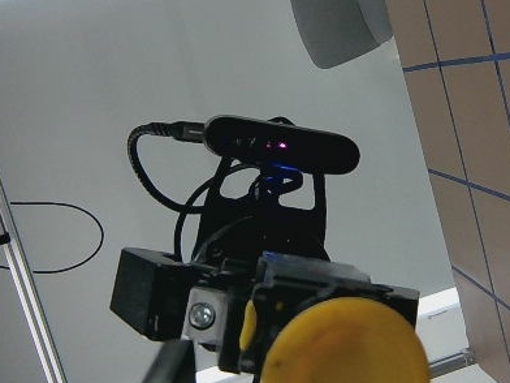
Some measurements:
### What's the left-right separation from the fingertips to the yellow cap at (x=346, y=369)?
Left 0.6 centimetres

### Estimate how far from the lens the yellow cap at (x=346, y=369) is.
14.0 centimetres

